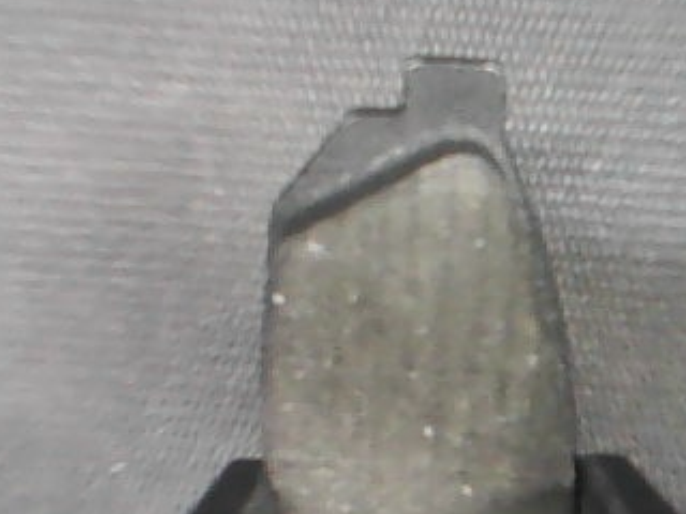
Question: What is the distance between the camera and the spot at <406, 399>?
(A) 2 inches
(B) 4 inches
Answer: B

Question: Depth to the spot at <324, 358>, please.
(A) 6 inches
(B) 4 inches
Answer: B

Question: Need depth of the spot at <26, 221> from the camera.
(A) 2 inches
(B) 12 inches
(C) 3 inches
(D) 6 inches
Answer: D

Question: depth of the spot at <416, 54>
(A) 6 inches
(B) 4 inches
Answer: A

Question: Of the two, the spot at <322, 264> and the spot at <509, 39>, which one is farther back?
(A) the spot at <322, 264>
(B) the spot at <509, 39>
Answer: B

